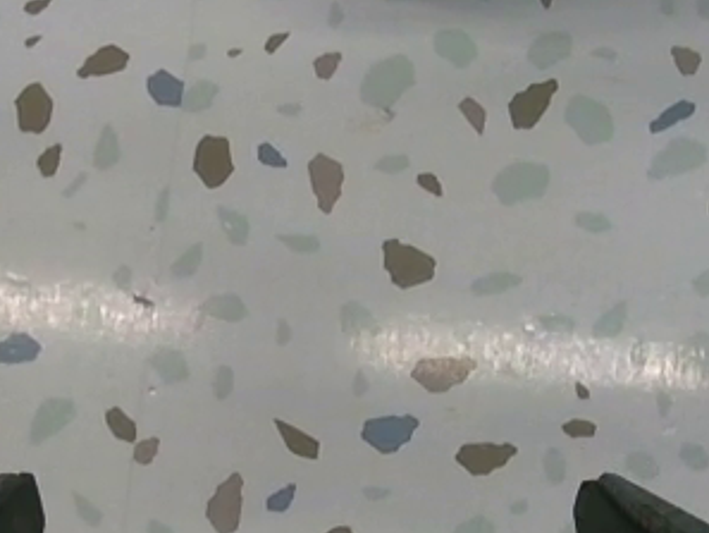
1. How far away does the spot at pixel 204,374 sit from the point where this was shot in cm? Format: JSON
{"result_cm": 31.9}
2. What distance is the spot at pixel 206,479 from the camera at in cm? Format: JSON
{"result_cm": 31.1}
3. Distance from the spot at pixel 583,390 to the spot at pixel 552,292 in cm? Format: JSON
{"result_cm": 3.4}
